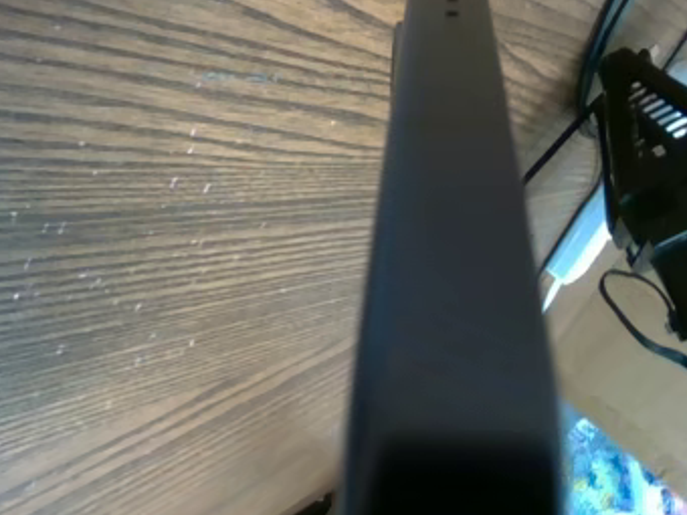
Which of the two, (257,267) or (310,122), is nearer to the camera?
(310,122)

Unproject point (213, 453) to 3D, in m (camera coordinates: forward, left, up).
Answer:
(0.313, 0.061, -0.093)

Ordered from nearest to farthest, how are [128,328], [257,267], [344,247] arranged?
[128,328] → [257,267] → [344,247]

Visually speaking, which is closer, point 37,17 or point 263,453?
point 37,17

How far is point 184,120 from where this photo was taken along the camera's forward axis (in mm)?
170

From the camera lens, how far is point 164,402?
0.251 meters

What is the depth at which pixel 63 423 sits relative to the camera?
21.4cm

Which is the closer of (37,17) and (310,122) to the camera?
(37,17)

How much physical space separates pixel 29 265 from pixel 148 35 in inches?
2.45

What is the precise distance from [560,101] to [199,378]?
0.781ft

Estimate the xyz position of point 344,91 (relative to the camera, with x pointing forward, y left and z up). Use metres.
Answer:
(0.210, -0.001, 0.052)

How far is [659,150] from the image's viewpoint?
0.318 m

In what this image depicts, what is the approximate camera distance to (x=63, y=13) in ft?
0.430

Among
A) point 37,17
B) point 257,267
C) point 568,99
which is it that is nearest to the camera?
point 37,17

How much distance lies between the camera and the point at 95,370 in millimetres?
208

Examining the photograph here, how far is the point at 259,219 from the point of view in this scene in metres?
0.220

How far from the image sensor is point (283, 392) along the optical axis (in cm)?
32.8

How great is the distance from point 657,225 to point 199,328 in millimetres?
215

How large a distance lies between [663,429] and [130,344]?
91.3 cm

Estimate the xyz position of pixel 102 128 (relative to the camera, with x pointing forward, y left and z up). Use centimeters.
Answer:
(15.4, 5.4, 2.9)

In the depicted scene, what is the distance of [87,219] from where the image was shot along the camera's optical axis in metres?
0.168

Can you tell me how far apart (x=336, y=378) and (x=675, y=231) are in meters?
0.193

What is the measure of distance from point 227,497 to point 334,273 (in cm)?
16.0
